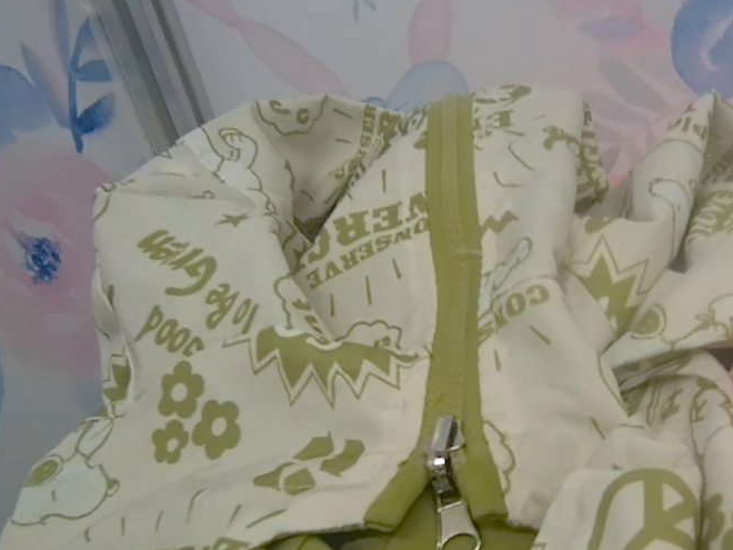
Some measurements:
Input: Report the depth value at the spot at (211,15).
Output: 563 mm
Input: Report the depth value at the spot at (106,308).
Output: 304 mm
Input: Report the depth value at the spot at (37,11).
Output: 515 mm
Input: Report the depth value at the spot at (375,205).
Output: 272 mm
Input: Report the depth value at the spot at (441,276).
Output: 241 mm
Input: Report the depth value at the spot at (484,100).
Output: 314 mm
Input: What is the distance between the camera and the spot at (719,235)?
Output: 211 mm
Input: How far do you reckon the spot at (719,235) is from the spot at (375,205)?
Output: 117 mm
